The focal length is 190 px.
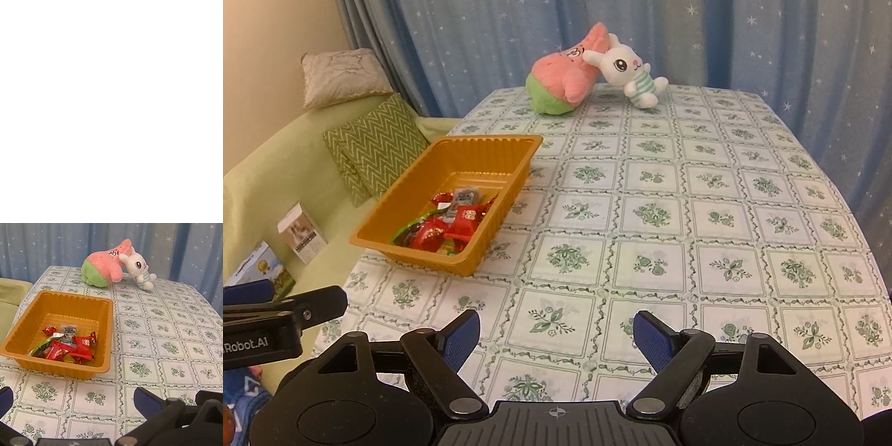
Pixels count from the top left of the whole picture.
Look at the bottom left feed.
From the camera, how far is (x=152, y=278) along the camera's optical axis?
79.5 cm

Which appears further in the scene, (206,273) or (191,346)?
(206,273)

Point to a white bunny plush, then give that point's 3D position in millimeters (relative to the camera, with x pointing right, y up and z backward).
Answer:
[140, 267], at (124, 269, -714)

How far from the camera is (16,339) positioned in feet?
1.181

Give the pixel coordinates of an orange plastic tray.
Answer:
(19, 349)

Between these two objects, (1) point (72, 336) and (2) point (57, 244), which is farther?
(2) point (57, 244)

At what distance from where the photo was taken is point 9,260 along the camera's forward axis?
3.805ft

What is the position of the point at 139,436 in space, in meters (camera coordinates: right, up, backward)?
(0.013, -0.040, -0.065)

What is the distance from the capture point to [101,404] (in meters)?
0.339

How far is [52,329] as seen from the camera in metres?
0.457

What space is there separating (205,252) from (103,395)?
964 millimetres

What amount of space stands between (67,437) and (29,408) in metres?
0.090

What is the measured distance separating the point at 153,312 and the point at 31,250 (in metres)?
0.940

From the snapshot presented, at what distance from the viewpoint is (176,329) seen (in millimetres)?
589

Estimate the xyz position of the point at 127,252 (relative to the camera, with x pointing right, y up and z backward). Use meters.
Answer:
(0.078, 0.337, -0.714)

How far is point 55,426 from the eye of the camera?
284 millimetres

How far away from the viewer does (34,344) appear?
427mm

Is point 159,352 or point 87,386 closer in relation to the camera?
point 87,386

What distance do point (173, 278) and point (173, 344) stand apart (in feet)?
2.137
